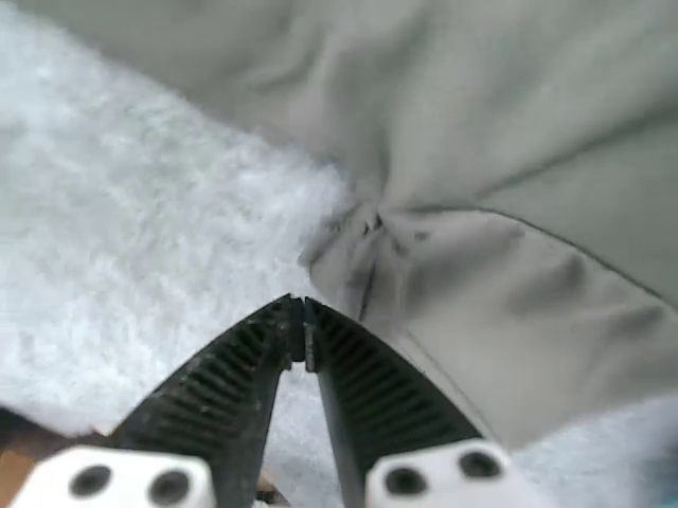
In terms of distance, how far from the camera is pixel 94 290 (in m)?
0.175

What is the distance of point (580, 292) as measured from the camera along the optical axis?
15.1 centimetres

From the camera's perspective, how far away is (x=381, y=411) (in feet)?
0.300

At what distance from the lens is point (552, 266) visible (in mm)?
147

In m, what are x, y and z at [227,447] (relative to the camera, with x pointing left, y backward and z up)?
(0.018, -0.083, -0.034)

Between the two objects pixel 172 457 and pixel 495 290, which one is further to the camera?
pixel 495 290

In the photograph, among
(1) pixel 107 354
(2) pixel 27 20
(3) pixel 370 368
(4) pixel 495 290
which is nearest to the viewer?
(3) pixel 370 368

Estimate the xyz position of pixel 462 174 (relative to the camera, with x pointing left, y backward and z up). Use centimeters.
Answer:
(-3.6, -13.5, 2.1)

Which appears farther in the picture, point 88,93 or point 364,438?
point 88,93

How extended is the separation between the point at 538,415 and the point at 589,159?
0.324 ft

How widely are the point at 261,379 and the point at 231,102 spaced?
7.7 cm

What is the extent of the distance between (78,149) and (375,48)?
9.3 cm

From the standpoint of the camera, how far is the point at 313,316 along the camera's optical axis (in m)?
0.125

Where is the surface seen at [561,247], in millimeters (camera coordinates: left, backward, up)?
(-68, -144, 0)

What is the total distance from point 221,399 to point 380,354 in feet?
0.116

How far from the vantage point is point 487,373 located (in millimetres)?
173

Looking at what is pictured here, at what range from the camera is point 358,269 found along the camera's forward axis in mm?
156

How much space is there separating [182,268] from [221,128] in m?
0.054

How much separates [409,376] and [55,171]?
4.89 inches

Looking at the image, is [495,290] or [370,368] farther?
[495,290]

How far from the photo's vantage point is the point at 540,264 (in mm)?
148

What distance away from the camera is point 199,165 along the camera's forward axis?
0.145 meters

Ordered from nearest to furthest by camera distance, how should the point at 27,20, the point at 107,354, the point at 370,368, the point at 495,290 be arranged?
1. the point at 370,368
2. the point at 27,20
3. the point at 495,290
4. the point at 107,354
